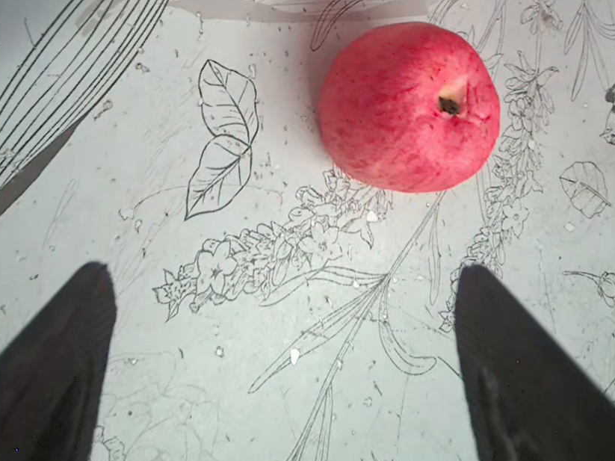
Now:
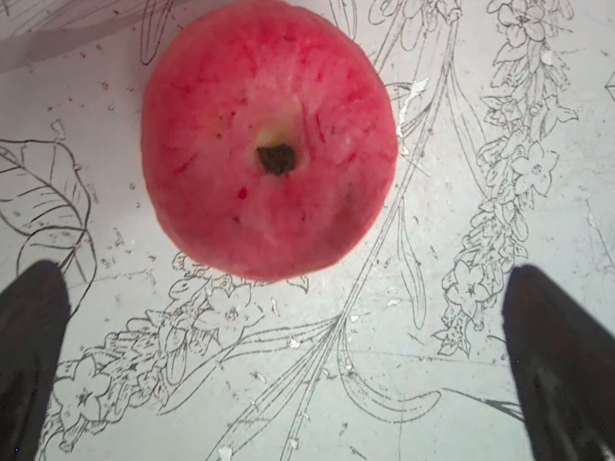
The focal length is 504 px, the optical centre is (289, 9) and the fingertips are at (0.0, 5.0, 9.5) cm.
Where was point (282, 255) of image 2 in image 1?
[444, 160]
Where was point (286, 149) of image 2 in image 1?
[453, 103]
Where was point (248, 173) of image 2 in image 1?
[436, 107]
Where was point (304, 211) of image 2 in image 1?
[464, 136]
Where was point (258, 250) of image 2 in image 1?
[434, 152]
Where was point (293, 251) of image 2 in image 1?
[451, 159]
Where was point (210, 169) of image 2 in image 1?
[424, 94]
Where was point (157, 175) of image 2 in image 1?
[383, 93]
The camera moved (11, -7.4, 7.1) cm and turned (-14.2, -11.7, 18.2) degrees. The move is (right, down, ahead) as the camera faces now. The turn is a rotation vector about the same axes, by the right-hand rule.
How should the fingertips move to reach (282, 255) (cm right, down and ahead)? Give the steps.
Same point in image 1: (444, 160)
Lens distortion: small
Without the rotation = (444, 160) rotated by (14.2, 11.7, -18.2) degrees = (581, -35)
Shift in x = 581 - 282 = 299 px
Pixels from centre = 581 - 289 = 292 px
Depth = (focal length · move right - pixels from centre · move ahead) / shift = (504 · 11 - 292 · 7.1) / 299 = (5544 - 2073.2) / 299 = 3470.8 / 299 = 11.6 cm
Right of the camera ≈ -0.2 cm
Down from the camera ≈ 5.3 cm
Offset = (right, down, depth) - fingertips = (-0.2, 5.3, 11.6) - (0.0, 5.0, 9.5) = (-0.2, 0.3, 2.1) cm
Between the fingers? no
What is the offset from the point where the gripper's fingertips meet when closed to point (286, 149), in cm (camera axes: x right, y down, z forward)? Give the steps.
Same point in image 1: (453, 103)
Lens distortion: small
Without the rotation = (453, 103) rotated by (14.2, 11.7, -18.2) degrees = (578, -97)
Shift in x = 578 - 286 = 292 px
Pixels from centre = 578 - 289 = 289 px
Depth = (focal length · move right - pixels from centre · move ahead) / shift = (504 · 11 - 289 · 7.1) / 292 = (5544 - 2051.9) / 292 = 3492.1 / 292 = 12.0 cm
Right of the camera ≈ -0.1 cm
Down from the camera ≈ 3.1 cm
Offset = (right, down, depth) - fingertips = (-0.1, 3.1, 12.0) - (0.0, 5.0, 9.5) = (-0.1, -1.9, 2.5) cm
Between the fingers? no
